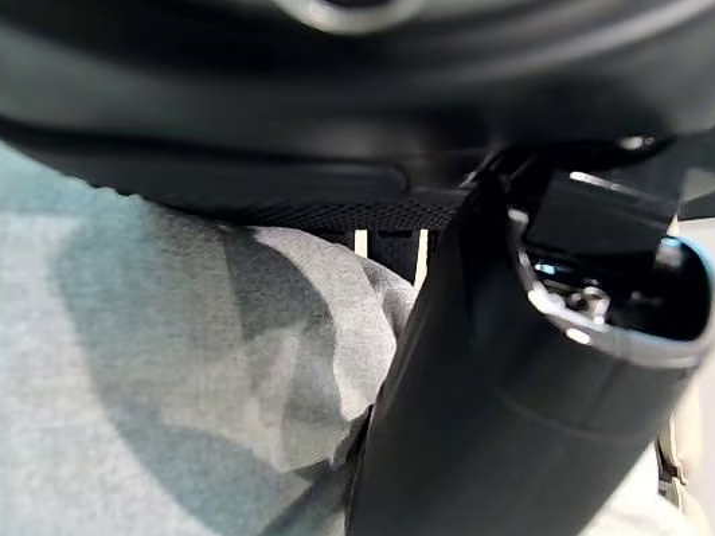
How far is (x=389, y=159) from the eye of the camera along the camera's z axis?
63 millimetres

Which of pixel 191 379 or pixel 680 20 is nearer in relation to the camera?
pixel 680 20

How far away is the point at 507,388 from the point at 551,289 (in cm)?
1.9

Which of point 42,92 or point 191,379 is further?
point 191,379

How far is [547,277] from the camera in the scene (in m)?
0.070

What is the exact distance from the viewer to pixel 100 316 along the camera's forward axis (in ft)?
0.318

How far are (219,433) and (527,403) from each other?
0.072 m

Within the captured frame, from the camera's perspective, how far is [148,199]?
0.312 feet

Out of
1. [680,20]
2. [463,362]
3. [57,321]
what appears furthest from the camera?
[57,321]

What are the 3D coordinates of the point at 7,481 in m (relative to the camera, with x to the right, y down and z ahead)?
(-0.060, 0.037, 0.072)

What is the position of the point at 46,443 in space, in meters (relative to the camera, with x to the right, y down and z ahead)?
(-0.057, 0.033, 0.077)

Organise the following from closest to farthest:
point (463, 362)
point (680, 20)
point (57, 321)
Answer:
point (680, 20)
point (463, 362)
point (57, 321)

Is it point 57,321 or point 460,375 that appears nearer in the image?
point 460,375

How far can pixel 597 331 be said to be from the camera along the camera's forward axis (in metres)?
0.053

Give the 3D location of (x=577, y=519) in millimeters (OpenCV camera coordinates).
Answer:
(41, 47, 74)

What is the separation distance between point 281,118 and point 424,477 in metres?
0.067

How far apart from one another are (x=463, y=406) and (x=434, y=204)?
4.1 cm

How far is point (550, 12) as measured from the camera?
0.152ft

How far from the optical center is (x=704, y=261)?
64 millimetres

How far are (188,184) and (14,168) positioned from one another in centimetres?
5.8

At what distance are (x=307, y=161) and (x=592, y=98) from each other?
1.61 inches

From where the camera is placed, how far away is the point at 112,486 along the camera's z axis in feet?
0.263

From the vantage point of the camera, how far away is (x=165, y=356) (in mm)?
99
